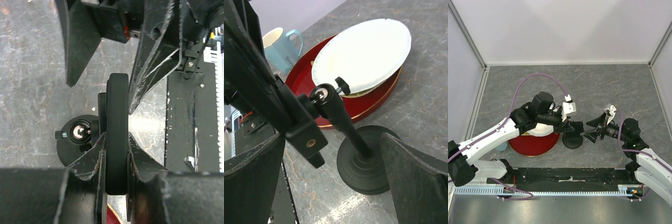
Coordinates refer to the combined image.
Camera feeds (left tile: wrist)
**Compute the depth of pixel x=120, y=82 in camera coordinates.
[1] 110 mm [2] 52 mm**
1

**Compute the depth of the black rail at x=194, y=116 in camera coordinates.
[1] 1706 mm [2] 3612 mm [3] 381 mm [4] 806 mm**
3

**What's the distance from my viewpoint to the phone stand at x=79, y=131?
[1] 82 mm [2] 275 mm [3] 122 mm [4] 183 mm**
4

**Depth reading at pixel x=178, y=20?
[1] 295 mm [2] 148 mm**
2

